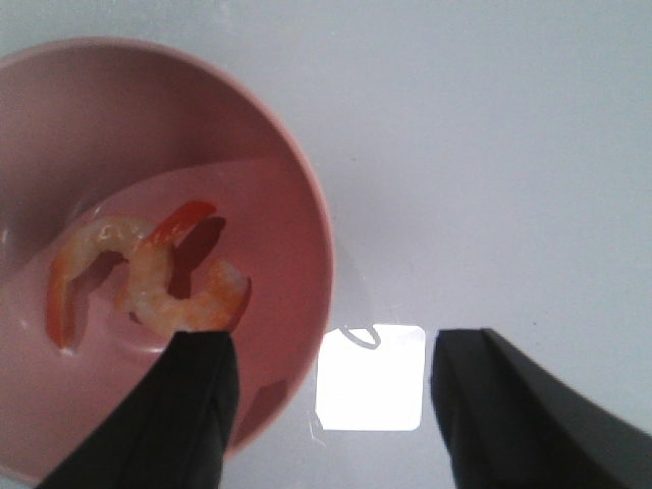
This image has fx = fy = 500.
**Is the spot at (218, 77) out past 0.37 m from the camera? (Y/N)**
N

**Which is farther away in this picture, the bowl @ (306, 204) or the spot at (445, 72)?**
spot at (445, 72)

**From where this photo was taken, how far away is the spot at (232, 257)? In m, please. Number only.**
0.198

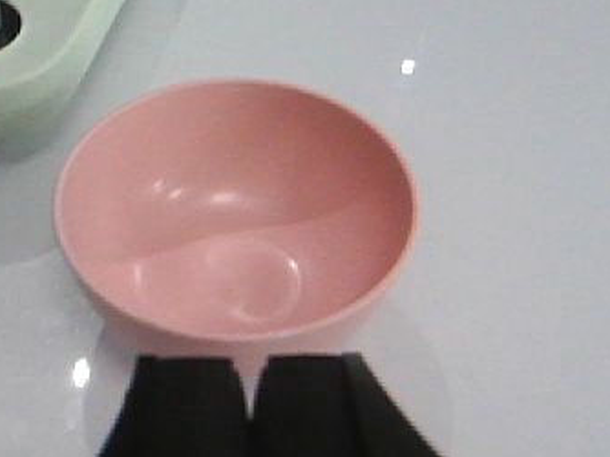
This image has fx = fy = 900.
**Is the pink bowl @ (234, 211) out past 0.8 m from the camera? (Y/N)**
N

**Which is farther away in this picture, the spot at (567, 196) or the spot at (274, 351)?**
spot at (567, 196)

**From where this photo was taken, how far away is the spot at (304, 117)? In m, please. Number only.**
0.377

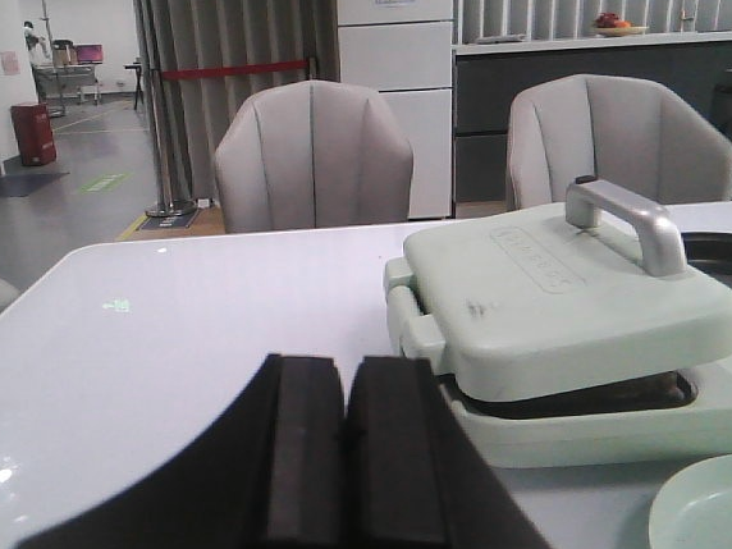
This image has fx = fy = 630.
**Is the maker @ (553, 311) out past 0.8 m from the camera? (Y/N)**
N

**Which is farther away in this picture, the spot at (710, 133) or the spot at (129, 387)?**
spot at (710, 133)

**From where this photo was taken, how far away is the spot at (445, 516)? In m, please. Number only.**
0.075

